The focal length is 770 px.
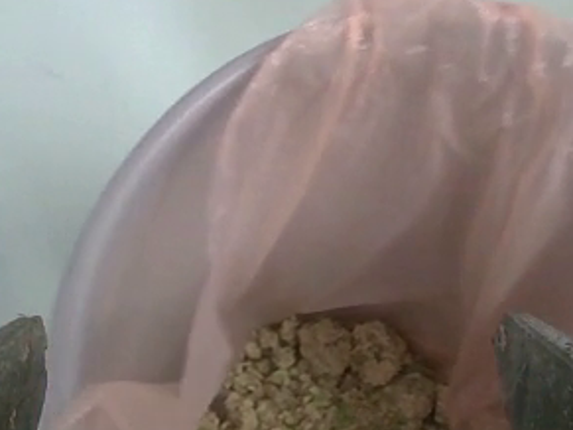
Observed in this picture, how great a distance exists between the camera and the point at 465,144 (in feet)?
0.83

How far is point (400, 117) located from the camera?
0.24 metres

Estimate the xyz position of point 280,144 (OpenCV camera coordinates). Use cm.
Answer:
(-0.2, -2.1, 23.1)

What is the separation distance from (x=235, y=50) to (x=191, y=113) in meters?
0.34

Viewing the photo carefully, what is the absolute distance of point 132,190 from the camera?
7.29 inches

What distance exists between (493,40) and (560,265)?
3.87 inches

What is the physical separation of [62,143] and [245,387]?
0.19 metres

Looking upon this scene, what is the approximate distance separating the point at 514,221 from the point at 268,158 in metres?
0.09

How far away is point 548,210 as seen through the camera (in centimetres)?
25.7

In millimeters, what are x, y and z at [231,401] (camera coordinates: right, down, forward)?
(-28, 94, 387)

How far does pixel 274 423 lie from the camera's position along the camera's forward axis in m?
0.38

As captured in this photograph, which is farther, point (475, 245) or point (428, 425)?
point (428, 425)

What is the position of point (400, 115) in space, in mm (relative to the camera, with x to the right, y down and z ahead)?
(36, -31, 241)

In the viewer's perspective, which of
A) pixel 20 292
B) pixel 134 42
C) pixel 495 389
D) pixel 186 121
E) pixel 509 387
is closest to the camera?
pixel 509 387

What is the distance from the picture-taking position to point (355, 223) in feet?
0.95

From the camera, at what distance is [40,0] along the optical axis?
1.678 feet

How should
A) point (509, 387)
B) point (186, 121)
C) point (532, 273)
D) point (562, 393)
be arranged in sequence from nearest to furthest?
point (562, 393) < point (509, 387) < point (186, 121) < point (532, 273)

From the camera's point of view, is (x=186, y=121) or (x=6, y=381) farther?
(x=186, y=121)

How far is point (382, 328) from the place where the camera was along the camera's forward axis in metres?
0.39

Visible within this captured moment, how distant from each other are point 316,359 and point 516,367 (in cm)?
25.9

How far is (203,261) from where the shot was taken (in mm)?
223

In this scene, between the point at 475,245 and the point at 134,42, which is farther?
the point at 134,42
